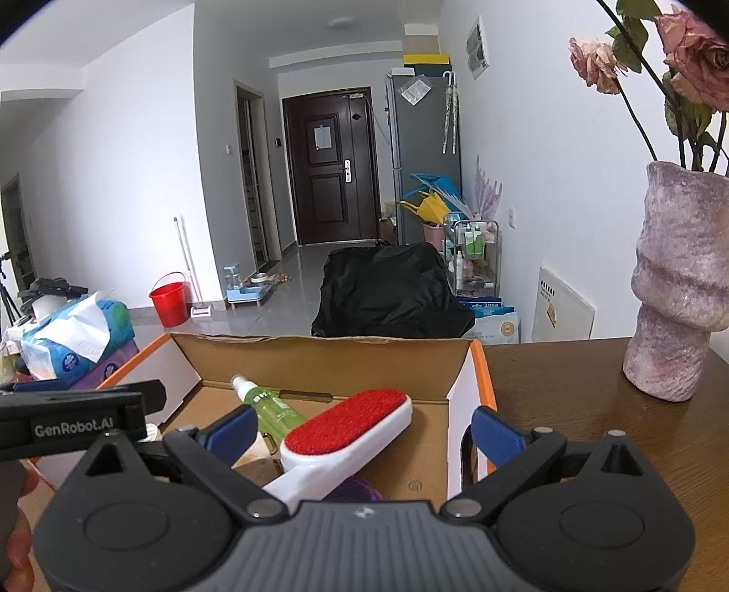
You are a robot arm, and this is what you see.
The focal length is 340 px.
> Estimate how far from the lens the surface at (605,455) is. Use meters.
0.066 meters.
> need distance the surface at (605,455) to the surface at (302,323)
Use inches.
91.3 inches.
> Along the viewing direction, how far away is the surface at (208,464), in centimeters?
6.8 centimeters.
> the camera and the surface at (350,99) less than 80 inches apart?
No.
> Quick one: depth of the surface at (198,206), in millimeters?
2266 millimeters.
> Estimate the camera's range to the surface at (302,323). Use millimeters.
2330 millimeters.
